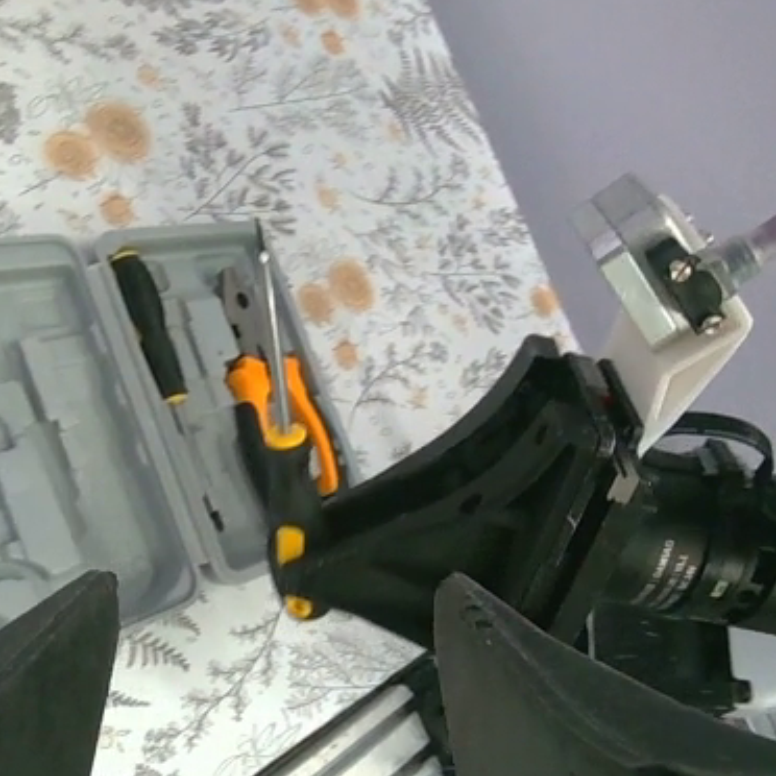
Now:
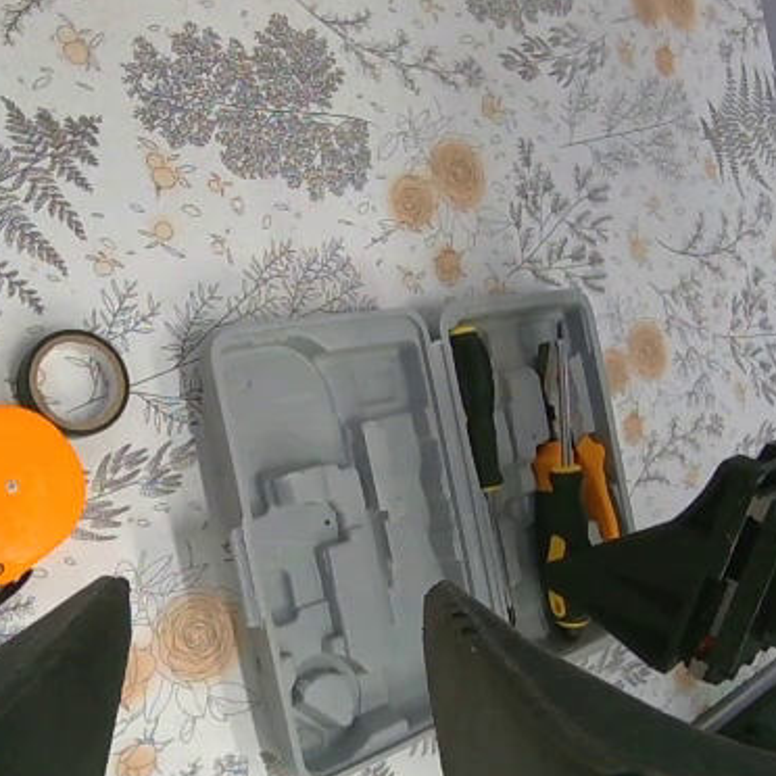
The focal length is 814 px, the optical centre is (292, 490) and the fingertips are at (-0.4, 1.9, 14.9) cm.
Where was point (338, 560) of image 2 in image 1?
[5, 467]
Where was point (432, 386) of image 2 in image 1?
[94, 305]
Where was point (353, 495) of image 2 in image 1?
[17, 407]
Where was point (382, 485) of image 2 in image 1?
[49, 396]
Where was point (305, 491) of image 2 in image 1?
out of view
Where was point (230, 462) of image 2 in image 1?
out of view
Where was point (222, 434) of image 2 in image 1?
out of view
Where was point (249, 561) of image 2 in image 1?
out of view
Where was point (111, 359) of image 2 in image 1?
out of view
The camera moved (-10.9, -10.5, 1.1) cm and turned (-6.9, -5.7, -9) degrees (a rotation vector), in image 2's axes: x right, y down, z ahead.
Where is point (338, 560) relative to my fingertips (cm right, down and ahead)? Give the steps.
Match in image 1: (5, 467)
Lens distortion: small
Without the rotation = (5, 467) rotated by (6.9, 5.7, 9) degrees = (104, 333)
Shift in x = 104 - 338 = -234 px
Pixels from centre = 104 - 292 = -188 px
Depth = (focal length · move right - pixels from centre · move ahead) / shift = (814 · (-10.9) - (-188) · 1.1) / (-234) = (-8872.6 - (-206.8)) / (-234) = -8665.8 / (-234) = 37.0 cm
Right of the camera = (x - centre x) · depth / focal length = (338 - 292) · 37.0 / 814 = 2.1 cm
Down from the camera = (y - centre y) · depth / focal length = (560 - 490) · 37.0 / 814 = 3.2 cm
From the fingertips = (right, down, depth) - fingertips = (2.1, 3.2, 37.0) - (-0.4, 1.9, 14.9) = (2.5, 1.3, 22.1) cm
Would closing now pinch that exact spot? no
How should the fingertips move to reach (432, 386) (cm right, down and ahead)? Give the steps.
Match in image 1: (94, 305)
Lens distortion: small
Without the rotation = (94, 305) rotated by (6.9, 5.7, 9) degrees = (212, 180)
Shift in x = 212 - 432 = -220 px
Pixels from centre = 212 - 292 = -80 px
Depth = (focal length · move right - pixels from centre · move ahead) / shift = (814 · (-10.9) - (-80) · 1.1) / (-220) = (-8872.6 - (-88)) / (-220) = -8784.6 / (-220) = 39.9 cm
Right of the camera = (x - centre x) · depth / focal length = (432 - 292) · 39.9 / 814 = 6.9 cm
Down from the camera = (y - centre y) · depth / focal length = (386 - 490) · 39.9 / 814 = -5.1 cm
From the fingertips = (right, down, depth) - fingertips = (6.9, -5.1, 39.9) - (-0.4, 1.9, 14.9) = (7.3, -7.0, 25.0) cm
Would closing now pinch that exact spot? no
